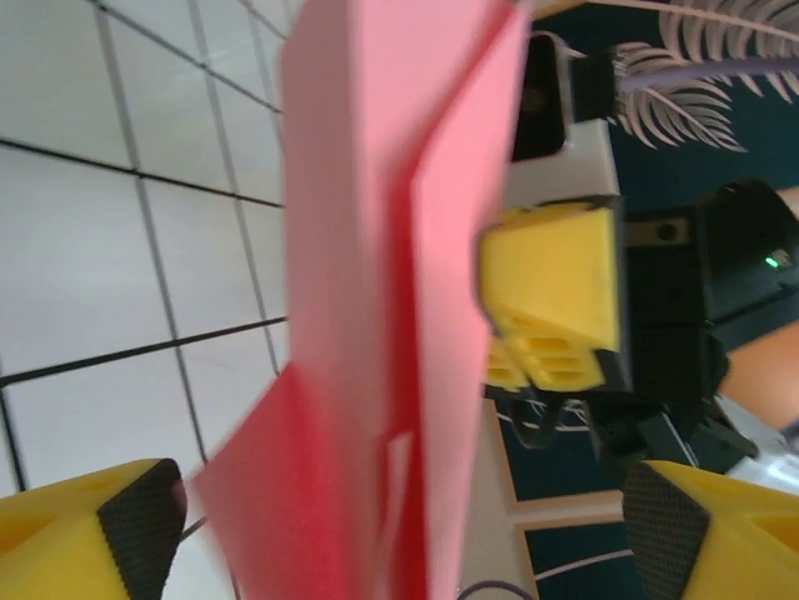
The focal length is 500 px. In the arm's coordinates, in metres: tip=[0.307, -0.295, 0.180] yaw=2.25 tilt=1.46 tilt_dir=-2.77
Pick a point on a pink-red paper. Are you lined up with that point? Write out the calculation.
Pink-red paper: pixel (381, 359)
Going straight down, the gripper lands at: (404, 483)
Error right in the image ≈ -0.023 m
Error up in the image ≈ 0.012 m
Image right, in the arm's axes = (cos(yaw), sin(yaw)) = (cos(2.25), sin(2.25)) = (-0.628, 0.778)
Image up, in the arm's axes = (-sin(yaw), cos(yaw)) = (-0.778, -0.628)
Move = error right × image right + error up × image up = -0.023 × (-0.628, 0.778) + 0.012 × (-0.778, -0.628) = (0.005, -0.025) m
Goal = tip + move = (0.307, -0.295) + (0.005, -0.025) = (0.312, -0.320) m
Distance to move = √(0.005² + (-0.025)²) = 0.025 m
Lined up (within 0.02 m)? 0.025 ≥ 0.02, so no
